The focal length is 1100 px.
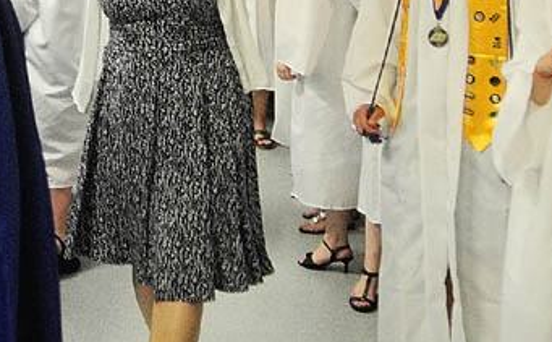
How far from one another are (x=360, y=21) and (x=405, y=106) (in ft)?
0.91

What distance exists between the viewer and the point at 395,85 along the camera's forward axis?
288cm

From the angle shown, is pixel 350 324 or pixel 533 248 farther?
pixel 350 324

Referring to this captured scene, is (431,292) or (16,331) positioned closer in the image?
(16,331)

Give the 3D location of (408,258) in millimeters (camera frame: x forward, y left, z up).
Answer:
(2882, -340, -223)

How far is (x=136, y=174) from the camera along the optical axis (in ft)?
8.92

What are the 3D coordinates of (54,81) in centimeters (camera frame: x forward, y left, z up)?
(419, 85, 34)

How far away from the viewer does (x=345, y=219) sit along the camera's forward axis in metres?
4.52

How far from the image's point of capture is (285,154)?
20.4 ft

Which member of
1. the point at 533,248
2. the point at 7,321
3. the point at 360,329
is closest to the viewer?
the point at 7,321

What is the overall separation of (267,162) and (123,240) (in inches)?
130

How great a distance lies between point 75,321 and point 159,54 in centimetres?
145

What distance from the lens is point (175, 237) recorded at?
2.68 m

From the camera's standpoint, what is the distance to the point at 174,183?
2.69m

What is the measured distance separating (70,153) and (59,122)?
0.43ft

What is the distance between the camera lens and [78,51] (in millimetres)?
4179

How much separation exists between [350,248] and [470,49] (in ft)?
6.36

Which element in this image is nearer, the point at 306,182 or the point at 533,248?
the point at 533,248

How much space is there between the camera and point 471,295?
110 inches

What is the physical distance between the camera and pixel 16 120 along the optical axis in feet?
5.63

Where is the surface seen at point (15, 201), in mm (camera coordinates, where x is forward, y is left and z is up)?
(1613, 384, -46)

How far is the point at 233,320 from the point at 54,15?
130cm

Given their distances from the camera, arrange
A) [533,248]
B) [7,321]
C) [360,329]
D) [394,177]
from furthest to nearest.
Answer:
[360,329] > [394,177] > [533,248] > [7,321]
